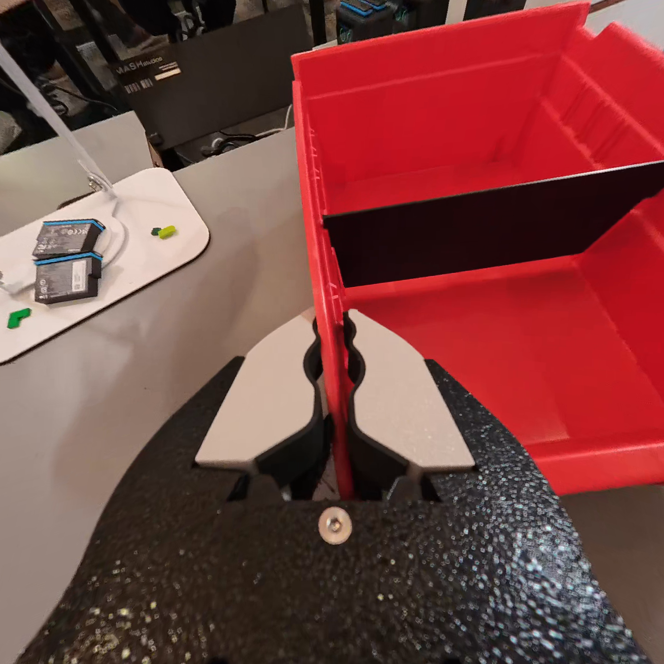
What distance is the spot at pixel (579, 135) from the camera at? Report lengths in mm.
204 mm
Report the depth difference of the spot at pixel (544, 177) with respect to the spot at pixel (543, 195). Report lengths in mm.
80 mm
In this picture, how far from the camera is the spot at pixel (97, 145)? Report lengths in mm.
373 mm
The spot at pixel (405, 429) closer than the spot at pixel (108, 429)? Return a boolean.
True
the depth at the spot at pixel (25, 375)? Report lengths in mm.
231 mm
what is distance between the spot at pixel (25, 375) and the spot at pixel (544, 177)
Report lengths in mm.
465 mm
